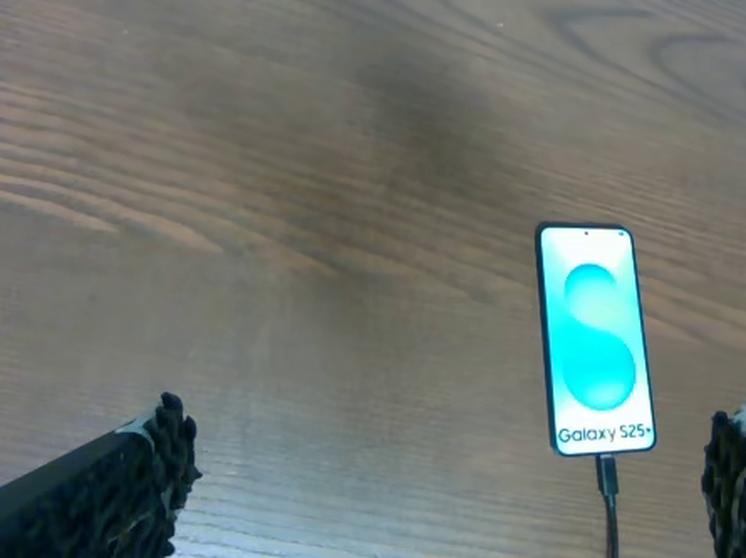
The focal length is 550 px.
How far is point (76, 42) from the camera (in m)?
0.348
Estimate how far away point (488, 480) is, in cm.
34.3
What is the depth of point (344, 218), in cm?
36.4
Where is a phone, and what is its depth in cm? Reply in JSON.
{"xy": [600, 401], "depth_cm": 36.8}
